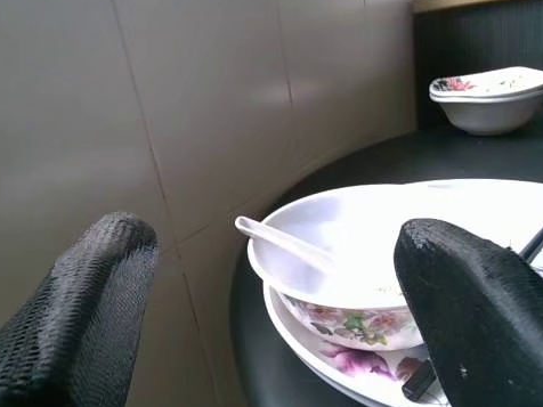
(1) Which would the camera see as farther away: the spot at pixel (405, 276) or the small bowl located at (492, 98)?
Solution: small bowl located at (492, 98)
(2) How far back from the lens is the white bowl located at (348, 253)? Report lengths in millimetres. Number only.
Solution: 315
